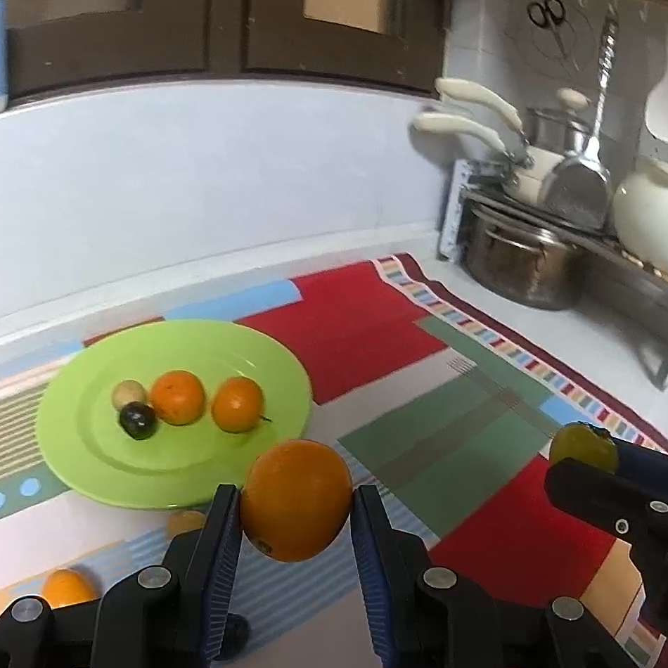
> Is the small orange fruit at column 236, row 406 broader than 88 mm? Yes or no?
No.
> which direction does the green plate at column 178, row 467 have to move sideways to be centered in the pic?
Right.
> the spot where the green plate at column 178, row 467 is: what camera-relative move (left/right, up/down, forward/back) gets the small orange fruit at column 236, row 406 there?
40 mm left; 42 mm down; 10 mm back.
